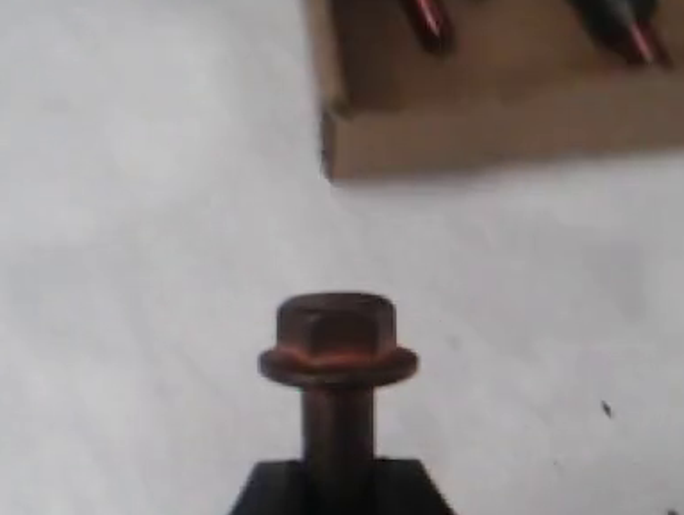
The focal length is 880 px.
Question: Out of the copper bolt @ (338, 346) and the surface at (567, 505), which one is the farther away?
Answer: The surface at (567, 505)

Question: Q: distance between the copper bolt @ (338, 346) and the surface at (4, 204)?
Answer: Approx. 17.4cm

Question: Estimate depth: the surface at (633, 496).
Answer: Approx. 24.2cm

Question: What's the z-distance of the surface at (4, 204) from the camera?
Answer: Approx. 24.6cm

Question: Depth estimate for the surface at (545, 405), please.
Answer: Approx. 24.5cm

Question: How far from the camera would you say the surface at (197, 240) is?
Answer: Approx. 24.7cm

Question: Find the distance between the surface at (431, 202) and the surface at (197, 240).
Answer: Approx. 6.7cm

